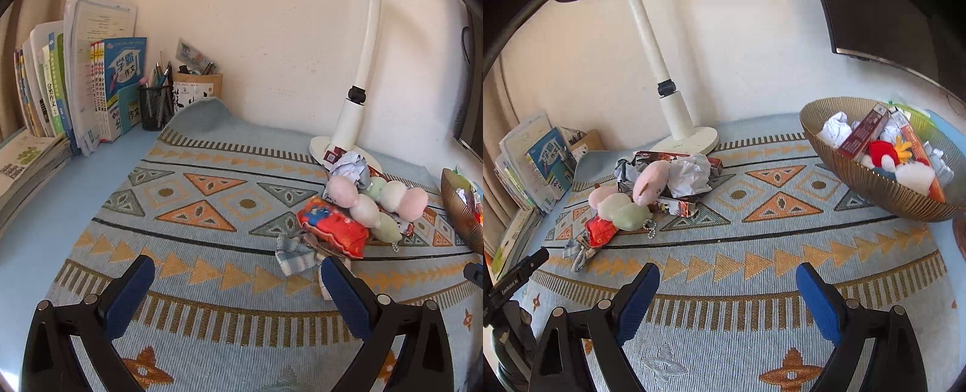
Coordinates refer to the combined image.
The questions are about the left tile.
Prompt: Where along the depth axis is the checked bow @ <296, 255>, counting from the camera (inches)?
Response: 6.3 inches

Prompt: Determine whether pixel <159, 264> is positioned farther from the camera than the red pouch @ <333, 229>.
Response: no

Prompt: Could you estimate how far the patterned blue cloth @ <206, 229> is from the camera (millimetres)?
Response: 198 millimetres

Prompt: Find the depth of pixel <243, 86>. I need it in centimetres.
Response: 38.3 centimetres

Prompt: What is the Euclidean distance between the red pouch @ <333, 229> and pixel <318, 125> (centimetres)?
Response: 31.4 centimetres

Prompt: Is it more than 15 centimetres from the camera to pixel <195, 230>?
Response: yes

